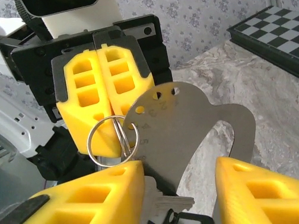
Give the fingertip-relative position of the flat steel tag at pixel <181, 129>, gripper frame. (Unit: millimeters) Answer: right 2 millimeters, up 6 millimeters, forward 18 millimeters
